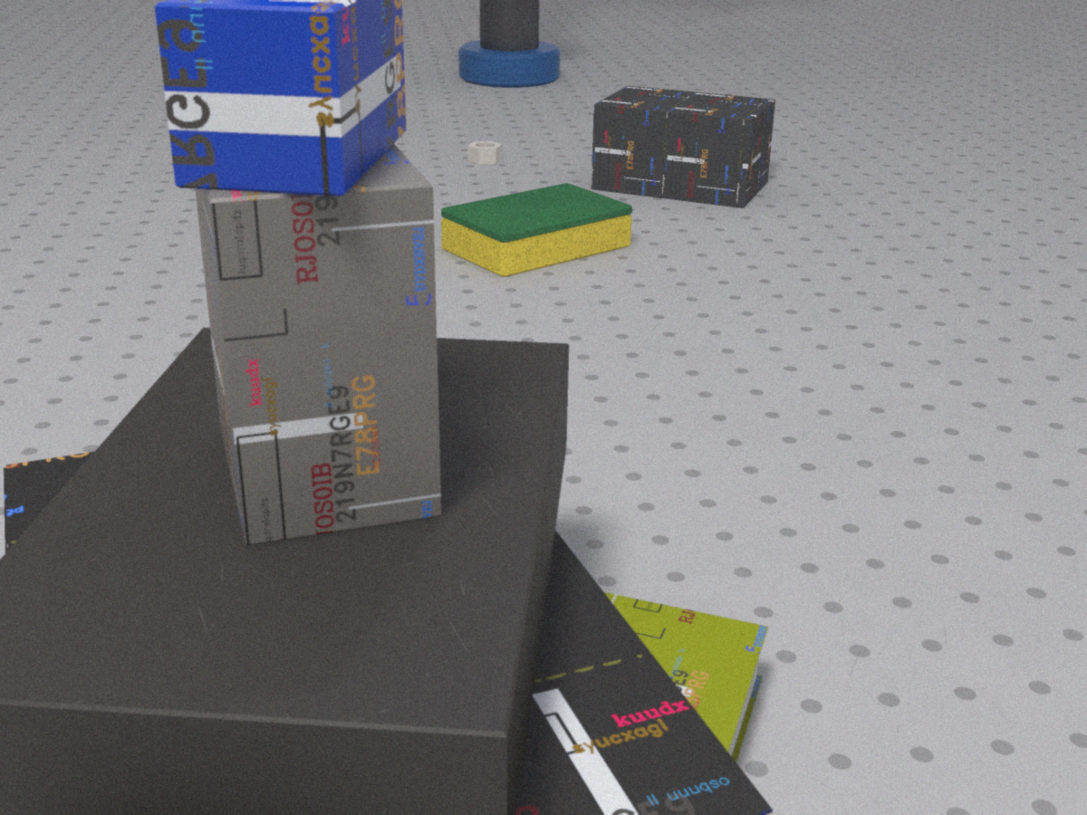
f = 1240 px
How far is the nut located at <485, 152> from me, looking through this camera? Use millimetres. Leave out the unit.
1046
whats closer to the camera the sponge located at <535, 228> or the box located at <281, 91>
box
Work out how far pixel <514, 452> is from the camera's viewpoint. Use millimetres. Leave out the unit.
367
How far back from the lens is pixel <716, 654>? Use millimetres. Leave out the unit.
407
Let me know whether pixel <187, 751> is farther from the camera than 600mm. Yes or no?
No.
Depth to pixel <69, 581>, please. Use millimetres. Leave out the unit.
302
